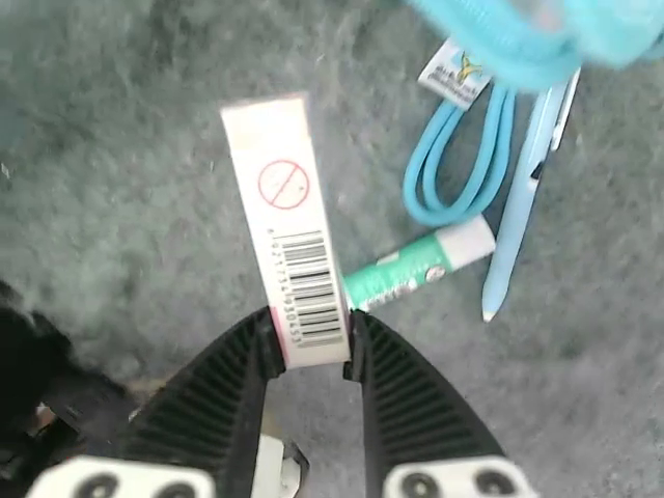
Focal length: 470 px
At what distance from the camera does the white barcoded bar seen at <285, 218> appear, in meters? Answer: About 0.102 m
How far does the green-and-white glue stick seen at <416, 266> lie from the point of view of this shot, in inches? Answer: About 8.2 in
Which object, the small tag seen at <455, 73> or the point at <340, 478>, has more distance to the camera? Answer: The point at <340, 478>
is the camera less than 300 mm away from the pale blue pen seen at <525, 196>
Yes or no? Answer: Yes
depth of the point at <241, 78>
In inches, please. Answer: About 7.6 in
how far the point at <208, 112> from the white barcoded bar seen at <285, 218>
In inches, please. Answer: About 4.6 in
